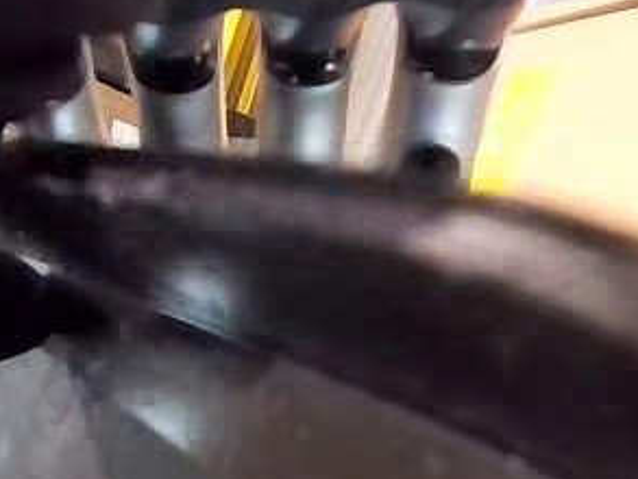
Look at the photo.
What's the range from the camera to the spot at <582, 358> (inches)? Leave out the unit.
3
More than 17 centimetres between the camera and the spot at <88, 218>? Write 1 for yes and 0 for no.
0
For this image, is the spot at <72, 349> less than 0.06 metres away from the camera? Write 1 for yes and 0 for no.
0
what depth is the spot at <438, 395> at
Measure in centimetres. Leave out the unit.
9
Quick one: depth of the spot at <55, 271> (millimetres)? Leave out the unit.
101
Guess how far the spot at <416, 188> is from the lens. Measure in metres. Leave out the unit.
0.09
